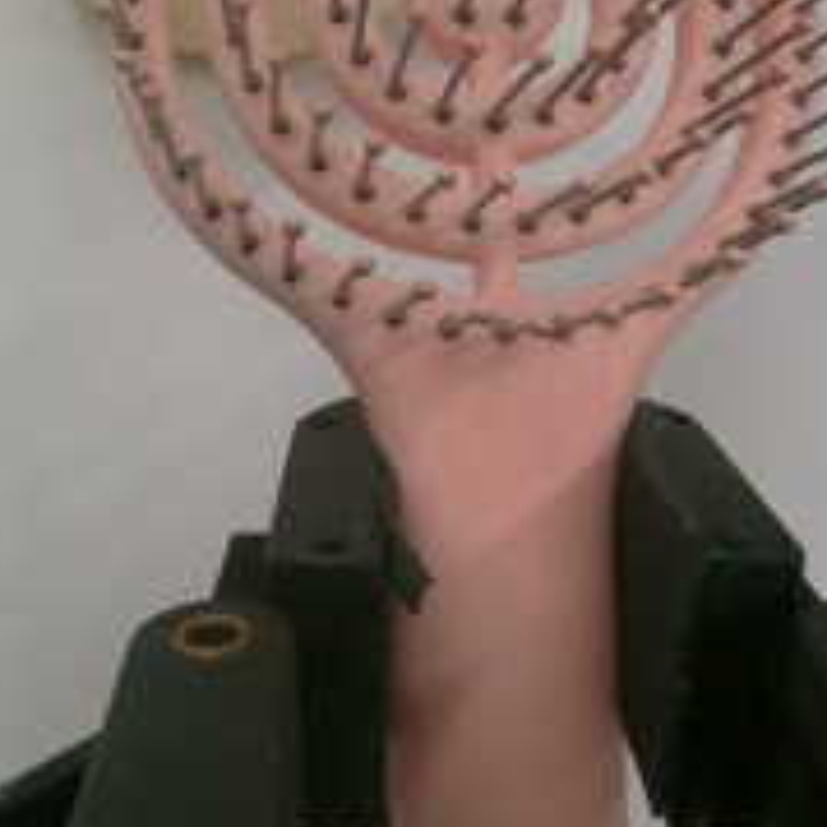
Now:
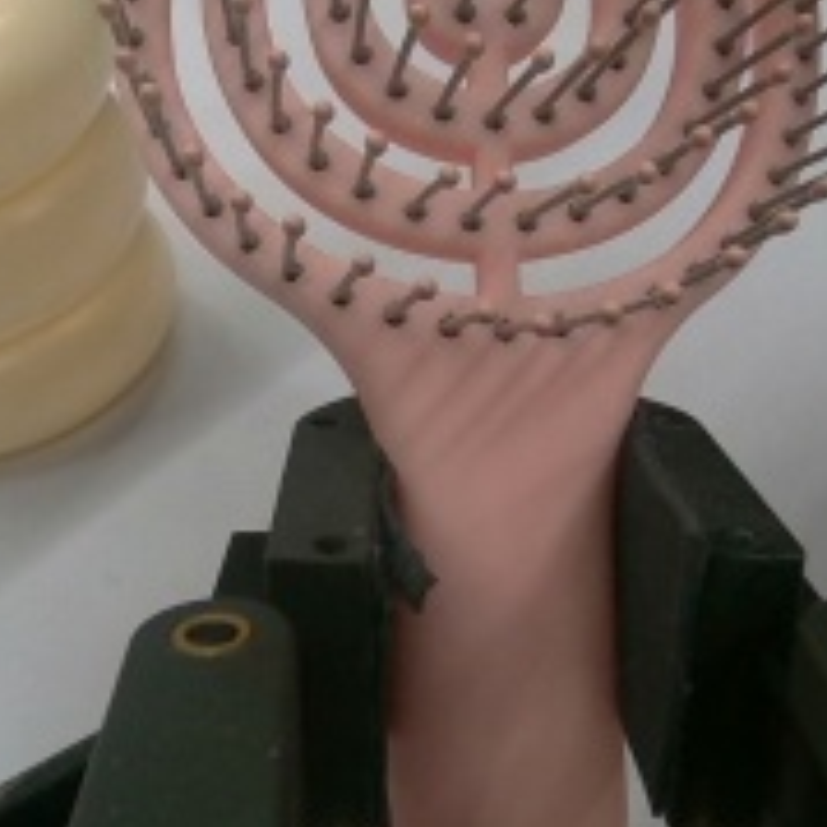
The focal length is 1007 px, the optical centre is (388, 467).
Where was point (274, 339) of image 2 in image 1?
out of view
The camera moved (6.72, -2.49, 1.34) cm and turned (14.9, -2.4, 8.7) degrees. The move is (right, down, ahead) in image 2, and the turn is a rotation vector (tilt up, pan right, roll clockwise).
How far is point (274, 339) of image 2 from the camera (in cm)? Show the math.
Same point in image 1: out of view, so can't triangulate
Depth ~ 27.4 cm
